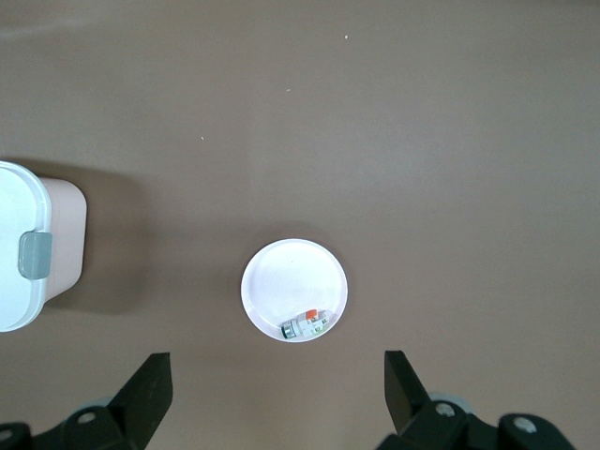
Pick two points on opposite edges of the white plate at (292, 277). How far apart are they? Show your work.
Actual span ≈ 18.6 cm
Opposite edges: (241, 290), (347, 290)
Span in the image = 347 - 241 = 106 px
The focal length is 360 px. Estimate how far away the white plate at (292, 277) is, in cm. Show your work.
Depth = focal length * actual span / span in the image = 360 * 18.6 / 106 = 63.2 cm
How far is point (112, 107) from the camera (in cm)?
62.0
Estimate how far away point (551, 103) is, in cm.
60.8
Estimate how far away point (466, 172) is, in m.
0.622
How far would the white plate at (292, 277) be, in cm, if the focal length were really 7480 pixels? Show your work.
Depth = focal length * actual span / span in the image = 7480 * 18.6 / 106 = 1312.5 cm
